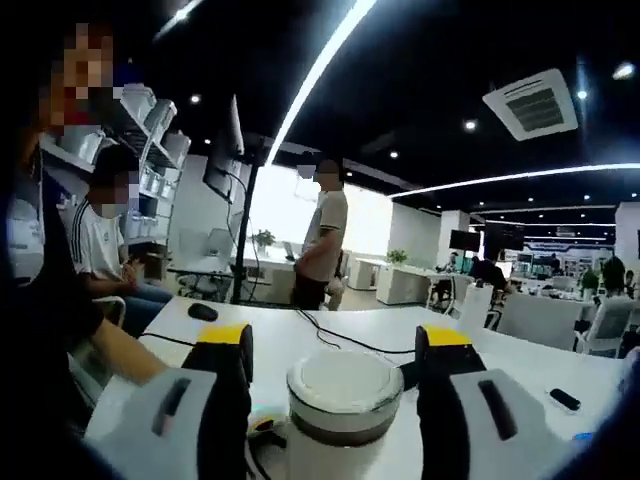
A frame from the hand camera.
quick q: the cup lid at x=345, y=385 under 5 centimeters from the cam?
no
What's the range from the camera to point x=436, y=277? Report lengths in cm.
331.4 centimeters
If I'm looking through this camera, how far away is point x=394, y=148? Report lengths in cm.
351.7 centimeters
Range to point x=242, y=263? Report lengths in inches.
34.2 inches
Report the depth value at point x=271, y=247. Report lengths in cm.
367.2 centimeters
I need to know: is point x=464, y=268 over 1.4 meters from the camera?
yes
